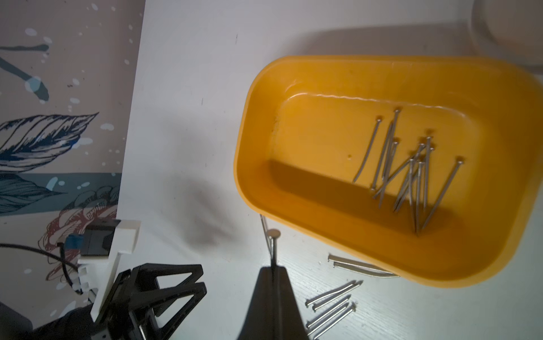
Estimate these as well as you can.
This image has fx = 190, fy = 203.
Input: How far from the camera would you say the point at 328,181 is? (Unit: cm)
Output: about 24.4 centimetres
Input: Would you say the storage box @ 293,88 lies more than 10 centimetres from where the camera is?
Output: yep
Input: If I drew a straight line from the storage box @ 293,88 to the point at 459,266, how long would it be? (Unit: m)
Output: about 0.230 metres
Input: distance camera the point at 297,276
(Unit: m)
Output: about 0.261 metres
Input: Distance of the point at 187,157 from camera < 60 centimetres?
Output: yep
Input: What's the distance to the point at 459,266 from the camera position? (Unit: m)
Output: about 0.150 metres
